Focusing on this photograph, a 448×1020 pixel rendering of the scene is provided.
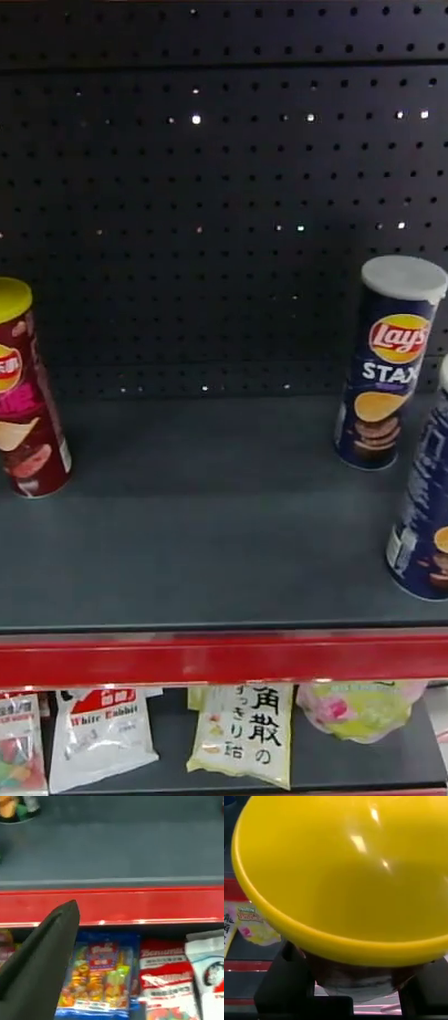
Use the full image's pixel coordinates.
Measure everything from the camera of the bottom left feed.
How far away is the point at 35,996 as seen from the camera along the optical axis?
89mm

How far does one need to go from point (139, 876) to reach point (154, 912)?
41 millimetres

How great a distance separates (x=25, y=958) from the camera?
3.88 inches

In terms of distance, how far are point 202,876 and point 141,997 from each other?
1.321 feet

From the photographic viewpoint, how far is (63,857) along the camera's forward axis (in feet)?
1.194

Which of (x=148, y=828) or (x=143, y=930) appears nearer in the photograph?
(x=148, y=828)

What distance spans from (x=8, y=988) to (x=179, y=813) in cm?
39.3

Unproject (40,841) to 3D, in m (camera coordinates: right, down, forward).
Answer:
(-0.087, -0.083, 0.402)

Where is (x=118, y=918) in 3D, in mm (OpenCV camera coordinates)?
(8, 12, 315)

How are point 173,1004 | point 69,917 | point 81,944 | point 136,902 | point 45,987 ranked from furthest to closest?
point 81,944 → point 173,1004 → point 136,902 → point 69,917 → point 45,987

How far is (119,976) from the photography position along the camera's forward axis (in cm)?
66.3

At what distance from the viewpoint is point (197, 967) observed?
24.72 inches

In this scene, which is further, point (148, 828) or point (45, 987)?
point (148, 828)

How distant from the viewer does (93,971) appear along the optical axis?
0.680 meters

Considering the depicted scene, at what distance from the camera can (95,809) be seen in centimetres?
46.4

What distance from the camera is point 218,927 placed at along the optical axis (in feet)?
2.370

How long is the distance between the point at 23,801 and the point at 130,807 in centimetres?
14.8

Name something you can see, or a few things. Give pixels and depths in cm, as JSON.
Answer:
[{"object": "bags", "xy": [154, 992], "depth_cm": 61.6}]
